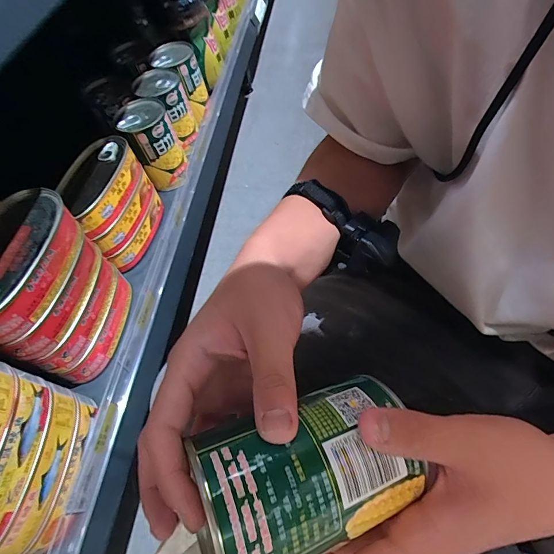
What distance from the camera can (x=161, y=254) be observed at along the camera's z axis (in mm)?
487

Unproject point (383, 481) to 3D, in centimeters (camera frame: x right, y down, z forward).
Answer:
(5.1, 9.9, 17.3)

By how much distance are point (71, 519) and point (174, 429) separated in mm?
258

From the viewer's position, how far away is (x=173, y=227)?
509 mm

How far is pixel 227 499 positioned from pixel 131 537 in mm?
438

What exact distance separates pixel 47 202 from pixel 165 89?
0.29 metres

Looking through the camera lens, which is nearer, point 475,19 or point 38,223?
point 475,19

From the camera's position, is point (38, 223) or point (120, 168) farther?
point (120, 168)

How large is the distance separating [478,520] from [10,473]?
1.024 ft

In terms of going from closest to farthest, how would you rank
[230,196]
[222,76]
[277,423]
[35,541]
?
1. [277,423]
2. [35,541]
3. [222,76]
4. [230,196]

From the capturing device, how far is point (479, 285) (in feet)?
0.90

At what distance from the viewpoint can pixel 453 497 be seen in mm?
173

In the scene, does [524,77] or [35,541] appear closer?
[524,77]

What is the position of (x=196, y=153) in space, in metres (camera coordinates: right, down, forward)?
(-0.133, -0.205, 0.589)

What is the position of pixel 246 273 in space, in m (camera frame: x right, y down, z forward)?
(-0.019, -0.002, 0.221)

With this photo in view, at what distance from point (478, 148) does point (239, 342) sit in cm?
18.7

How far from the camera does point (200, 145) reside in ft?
1.97

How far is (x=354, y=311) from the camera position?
0.39 m

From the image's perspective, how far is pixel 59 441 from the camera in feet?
1.05

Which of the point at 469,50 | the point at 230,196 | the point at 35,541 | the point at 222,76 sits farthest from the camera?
the point at 230,196

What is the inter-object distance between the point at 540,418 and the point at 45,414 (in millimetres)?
450

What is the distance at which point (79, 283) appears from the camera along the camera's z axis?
0.36m

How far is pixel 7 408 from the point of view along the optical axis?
0.27m
